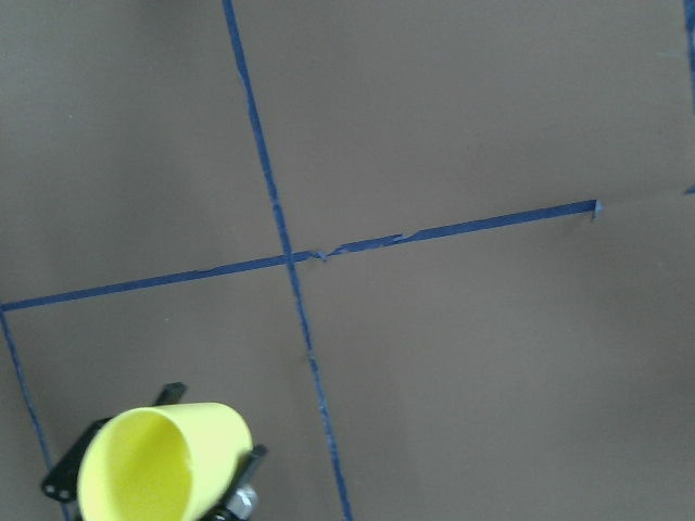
distance from camera to the spot at 193,65?
51.5 cm
distance from camera to the spot at 84,51?
54.0 cm
distance from camera to the spot at 276,26?
48.9 cm
distance from camera to the spot at 608,464?
49.8 cm
distance from camera to the spot at 669,215?
44.4 cm
